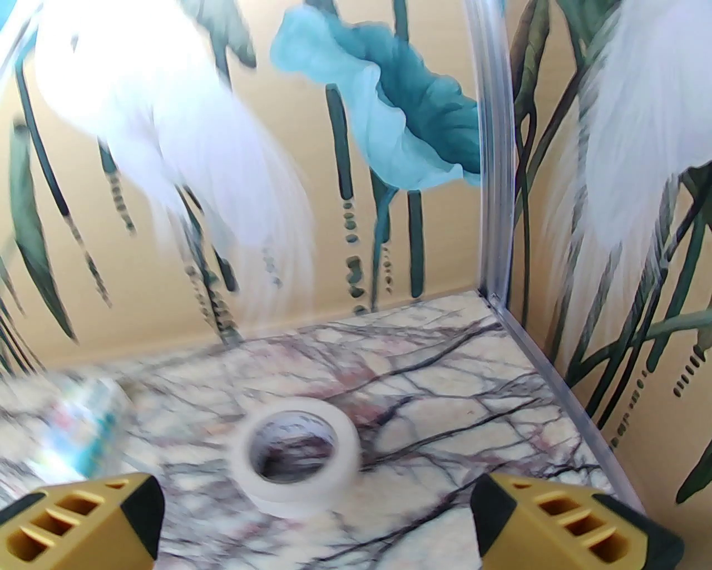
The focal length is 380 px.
approach-axis distance from the jaw tips to the white tape roll near (292, 426) (centimeters) = 18.8
lateral gap from the jaws to the white tape roll near (292, 426) (centimeters; positive means right) = -3.0
